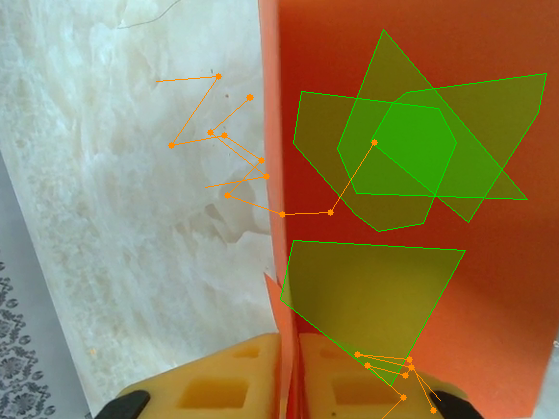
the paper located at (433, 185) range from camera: 0.094 meters
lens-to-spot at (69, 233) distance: 0.372 meters
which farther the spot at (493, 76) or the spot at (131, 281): the spot at (131, 281)
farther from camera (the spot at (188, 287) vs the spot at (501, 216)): the spot at (188, 287)
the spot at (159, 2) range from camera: 0.164 meters
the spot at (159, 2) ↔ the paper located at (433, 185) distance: 0.142 meters
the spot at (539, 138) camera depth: 0.077 meters
